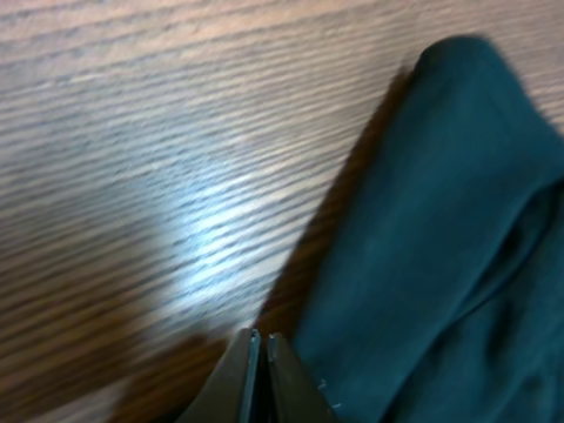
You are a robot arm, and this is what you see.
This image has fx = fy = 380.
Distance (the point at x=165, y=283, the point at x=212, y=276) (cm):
1.5
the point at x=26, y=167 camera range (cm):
10.7
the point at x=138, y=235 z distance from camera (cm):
11.6
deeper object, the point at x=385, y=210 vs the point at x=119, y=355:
point at x=385, y=210
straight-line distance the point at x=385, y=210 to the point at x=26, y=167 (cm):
11.6
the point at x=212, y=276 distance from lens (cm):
12.3
